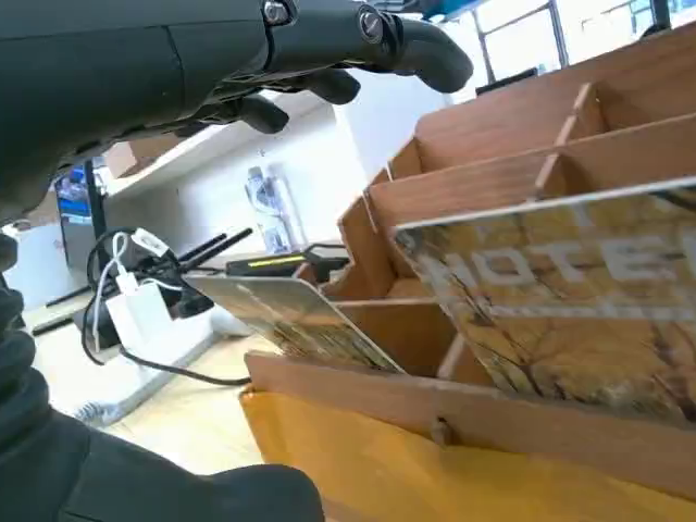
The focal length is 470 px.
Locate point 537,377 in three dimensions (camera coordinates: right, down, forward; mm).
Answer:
(38, 23, 93)

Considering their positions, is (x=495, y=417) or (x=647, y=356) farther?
(x=495, y=417)

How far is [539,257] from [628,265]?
0.038ft

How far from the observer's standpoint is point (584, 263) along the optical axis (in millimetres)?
66

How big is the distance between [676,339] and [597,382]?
2.0 centimetres

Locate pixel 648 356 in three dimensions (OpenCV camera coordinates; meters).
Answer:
(0.047, 0.015, 0.072)

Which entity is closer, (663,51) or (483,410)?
(483,410)

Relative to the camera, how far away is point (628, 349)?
7.3cm

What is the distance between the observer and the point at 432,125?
25.0 centimetres

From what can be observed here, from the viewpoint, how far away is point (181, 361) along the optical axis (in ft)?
1.328

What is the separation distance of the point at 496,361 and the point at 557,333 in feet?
0.064

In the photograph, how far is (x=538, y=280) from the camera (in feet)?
0.238

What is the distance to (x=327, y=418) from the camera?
154 mm

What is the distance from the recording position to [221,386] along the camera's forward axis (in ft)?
1.119

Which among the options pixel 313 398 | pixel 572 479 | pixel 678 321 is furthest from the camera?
pixel 313 398

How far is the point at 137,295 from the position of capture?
1.342 ft

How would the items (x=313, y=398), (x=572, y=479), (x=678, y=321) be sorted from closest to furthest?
1. (x=678, y=321)
2. (x=572, y=479)
3. (x=313, y=398)

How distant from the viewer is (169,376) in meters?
0.389

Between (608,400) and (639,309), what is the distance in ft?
0.089

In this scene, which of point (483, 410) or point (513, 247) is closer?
point (513, 247)

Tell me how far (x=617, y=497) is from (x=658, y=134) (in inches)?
4.15

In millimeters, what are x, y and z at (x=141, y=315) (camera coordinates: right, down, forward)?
(-181, 48, 413)

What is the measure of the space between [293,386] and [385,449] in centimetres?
4.1
